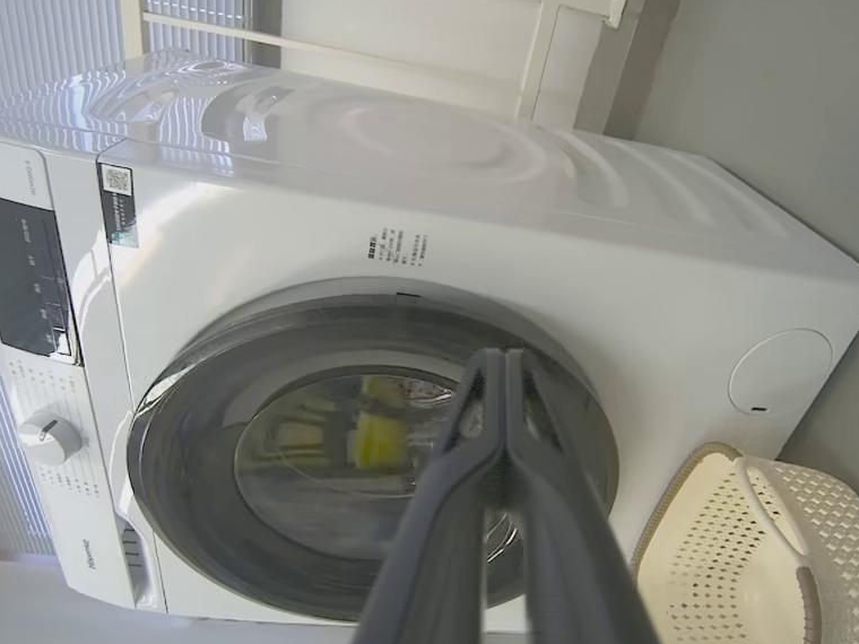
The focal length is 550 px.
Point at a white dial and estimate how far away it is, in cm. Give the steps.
Location: (48, 433)
Endpoints: (30, 418), (66, 459)
Size in pixels = sqrt((66 - 30)^2 + (459 - 418)^2) = 55 px
Actual size: about 5.0 cm
Distance = focal length * actual size / size in pixels = 550 * 5.0 / 55 = 50.0 cm
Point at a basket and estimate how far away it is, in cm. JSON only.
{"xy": [781, 589], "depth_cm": 59.0}
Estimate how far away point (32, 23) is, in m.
1.080
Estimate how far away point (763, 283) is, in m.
0.470
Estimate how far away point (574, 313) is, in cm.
47.1
